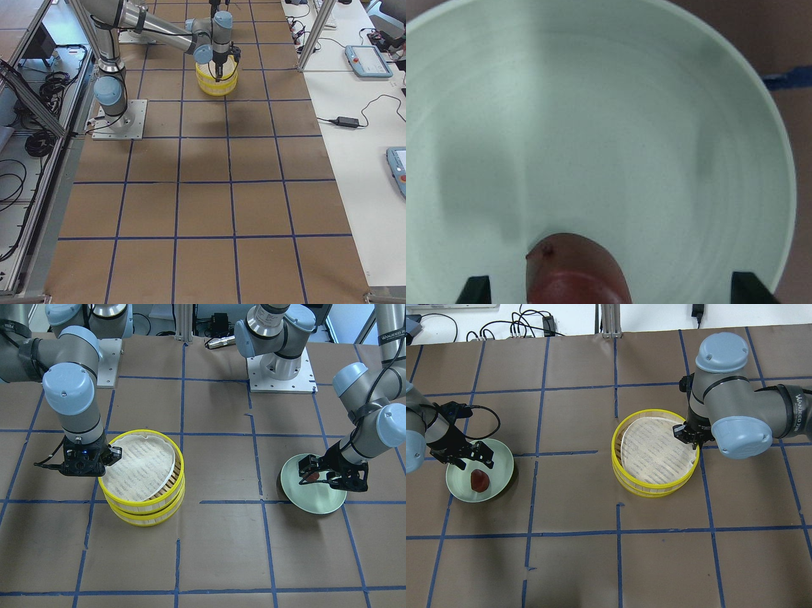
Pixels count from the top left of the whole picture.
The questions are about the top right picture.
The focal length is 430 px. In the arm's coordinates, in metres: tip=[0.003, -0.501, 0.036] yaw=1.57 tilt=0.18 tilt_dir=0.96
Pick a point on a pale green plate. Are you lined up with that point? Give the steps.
Pale green plate: pixel (554, 99)
Spot straight below the gripper: (606, 284)
Gap right in the picture ≈ -0.015 m
Gap up in the picture ≈ 0.068 m
Picture right, in the arm's axes = (cos(yaw), sin(yaw)) = (cos(1.57), sin(1.57)) = (0.001, 1.000)
Picture up, in the arm's axes = (-sin(yaw), cos(yaw)) = (-1.000, 0.001)
Move = gap right * picture right + gap up * picture up = -0.015 * (0.001, 1.000) + 0.068 * (-1.000, 0.001) = (-0.068, -0.015) m
Target = tip + move = (0.003, -0.501) + (-0.068, -0.015) = (-0.065, -0.516) m
Distance to move = sqrt((-0.068)^2 + (-0.015)^2) = 0.070 m
Lined up (within 0.02 m)? 0.070 >= 0.02, so no
